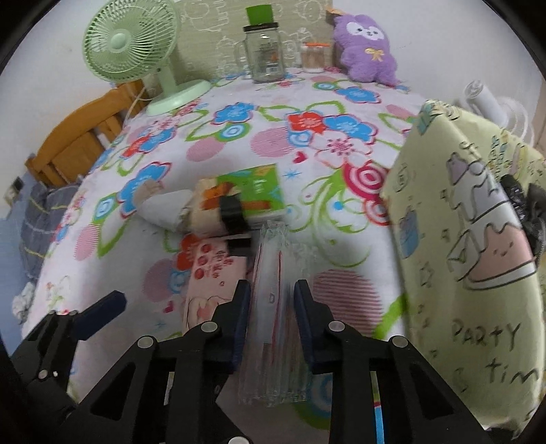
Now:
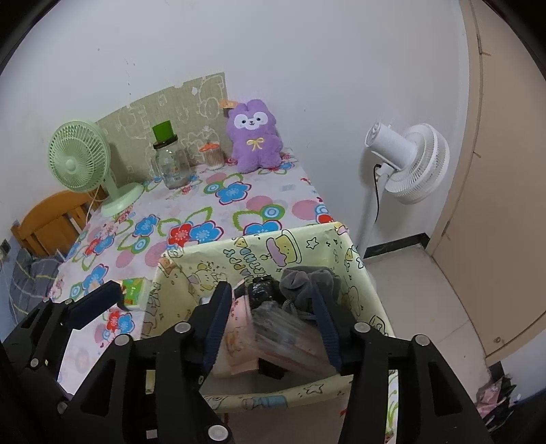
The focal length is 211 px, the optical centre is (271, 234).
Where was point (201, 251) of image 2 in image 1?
[476, 124]
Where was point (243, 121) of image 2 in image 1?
[359, 29]
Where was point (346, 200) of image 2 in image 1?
hidden
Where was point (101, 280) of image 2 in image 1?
[157, 182]
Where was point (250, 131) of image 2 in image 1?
[369, 40]
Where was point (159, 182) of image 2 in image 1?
[234, 79]
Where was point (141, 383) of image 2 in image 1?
on the gripper
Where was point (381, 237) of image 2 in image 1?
hidden
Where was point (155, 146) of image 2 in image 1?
[247, 28]
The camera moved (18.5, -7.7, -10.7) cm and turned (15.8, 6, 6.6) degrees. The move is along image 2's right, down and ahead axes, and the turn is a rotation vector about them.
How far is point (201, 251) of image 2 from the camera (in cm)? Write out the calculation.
In image 1: (476, 124)
Lens distortion: too large to triangulate
Depth by eye ≈ 20.7 cm
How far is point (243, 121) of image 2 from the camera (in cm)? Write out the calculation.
In image 1: (359, 29)
Lens distortion: too large to triangulate
Depth by eye ≈ 50.3 cm
